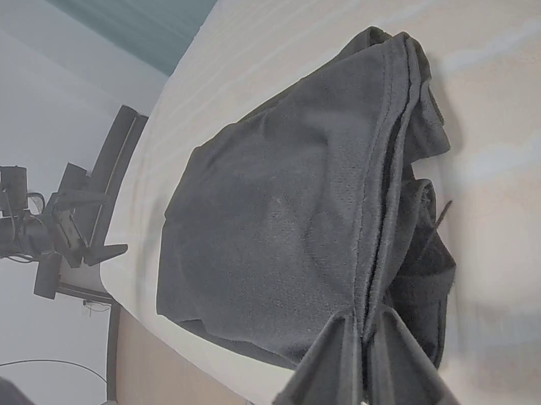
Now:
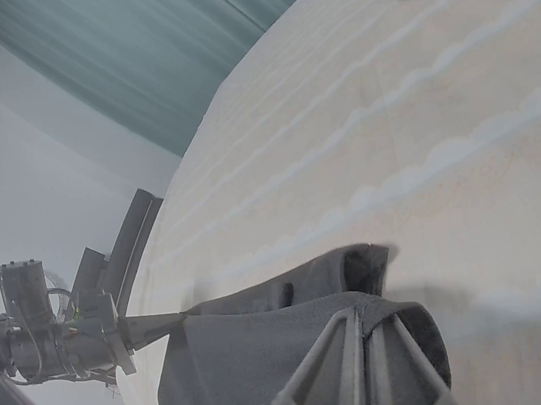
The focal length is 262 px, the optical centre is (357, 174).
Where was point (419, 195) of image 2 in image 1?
[416, 15]
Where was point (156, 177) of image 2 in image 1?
[142, 94]
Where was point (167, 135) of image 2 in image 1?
[157, 54]
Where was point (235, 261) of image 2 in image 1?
[256, 96]
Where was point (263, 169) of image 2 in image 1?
[285, 34]
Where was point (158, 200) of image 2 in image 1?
[142, 117]
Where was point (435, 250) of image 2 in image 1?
[425, 36]
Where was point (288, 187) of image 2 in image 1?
[311, 36]
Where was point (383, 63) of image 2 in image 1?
out of view
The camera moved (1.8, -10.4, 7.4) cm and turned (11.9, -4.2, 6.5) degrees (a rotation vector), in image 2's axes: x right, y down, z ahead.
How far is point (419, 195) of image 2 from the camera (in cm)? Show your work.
Same point in image 1: (416, 15)
Lens distortion: too large to triangulate
Depth ≈ 13.7 cm
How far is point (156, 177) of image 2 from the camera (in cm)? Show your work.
Same point in image 1: (142, 94)
Lens distortion: too large to triangulate
Depth ≈ 200.6 cm
